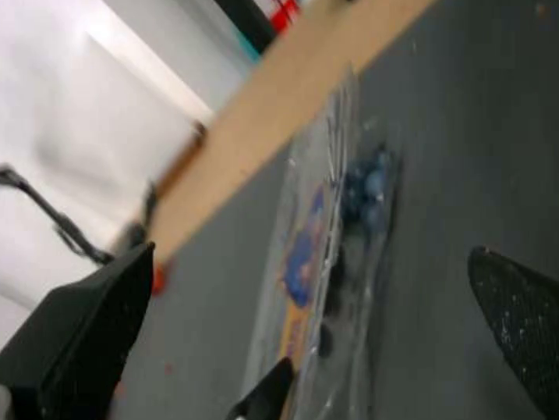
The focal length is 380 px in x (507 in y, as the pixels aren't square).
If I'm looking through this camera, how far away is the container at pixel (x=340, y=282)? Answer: 0.287 meters
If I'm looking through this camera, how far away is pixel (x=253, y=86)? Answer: 0.656 meters
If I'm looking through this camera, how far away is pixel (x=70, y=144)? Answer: 0.785 meters
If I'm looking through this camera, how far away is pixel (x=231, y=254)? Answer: 0.449 meters
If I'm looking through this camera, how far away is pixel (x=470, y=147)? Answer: 0.249 meters
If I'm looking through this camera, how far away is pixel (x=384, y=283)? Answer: 0.254 meters
